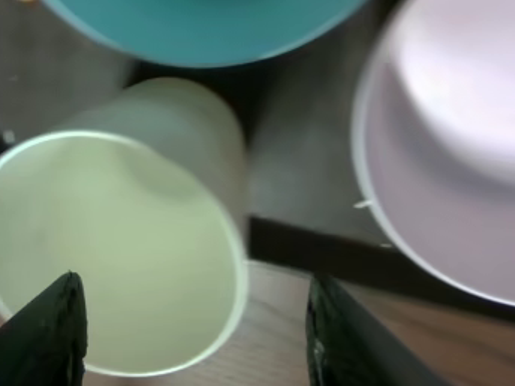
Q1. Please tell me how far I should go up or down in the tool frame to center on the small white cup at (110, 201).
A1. 2.1 cm down

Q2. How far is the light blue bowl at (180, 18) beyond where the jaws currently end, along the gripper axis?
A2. 8.7 cm

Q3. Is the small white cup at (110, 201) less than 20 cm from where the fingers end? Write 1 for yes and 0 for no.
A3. 1

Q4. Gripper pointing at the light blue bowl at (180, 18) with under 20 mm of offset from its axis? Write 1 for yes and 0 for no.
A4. 0

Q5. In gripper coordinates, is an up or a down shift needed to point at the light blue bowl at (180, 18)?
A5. up

